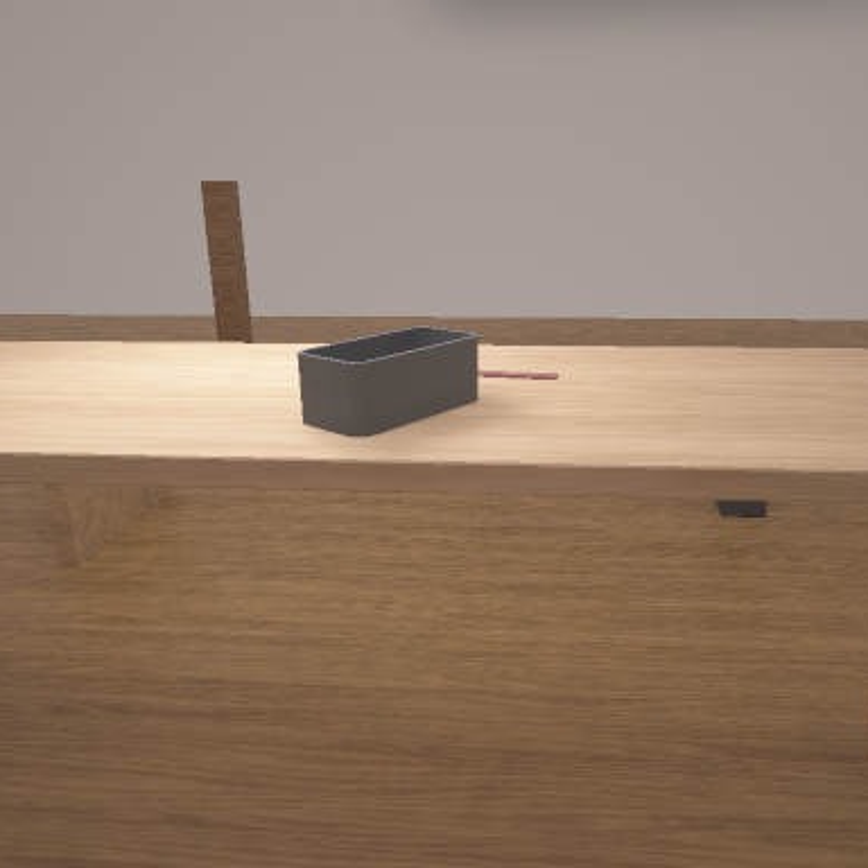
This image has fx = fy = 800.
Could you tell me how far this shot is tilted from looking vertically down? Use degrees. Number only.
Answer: 72
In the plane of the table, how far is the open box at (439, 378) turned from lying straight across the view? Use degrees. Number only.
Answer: 48
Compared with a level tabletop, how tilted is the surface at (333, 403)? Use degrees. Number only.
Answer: 90
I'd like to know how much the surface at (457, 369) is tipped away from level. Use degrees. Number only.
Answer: 90
